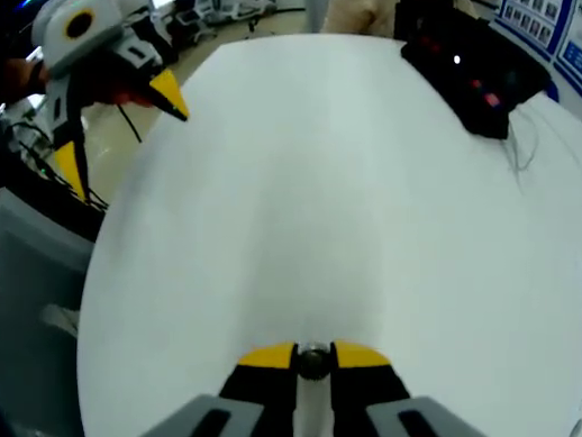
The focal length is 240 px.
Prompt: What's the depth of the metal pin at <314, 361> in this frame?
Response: 9.4 cm

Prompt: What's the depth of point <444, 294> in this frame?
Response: 13.7 cm

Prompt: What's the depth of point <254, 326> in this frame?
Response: 14.7 cm

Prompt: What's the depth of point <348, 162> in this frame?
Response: 20.0 cm

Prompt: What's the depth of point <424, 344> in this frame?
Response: 12.4 cm

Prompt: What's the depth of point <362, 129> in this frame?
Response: 21.8 cm

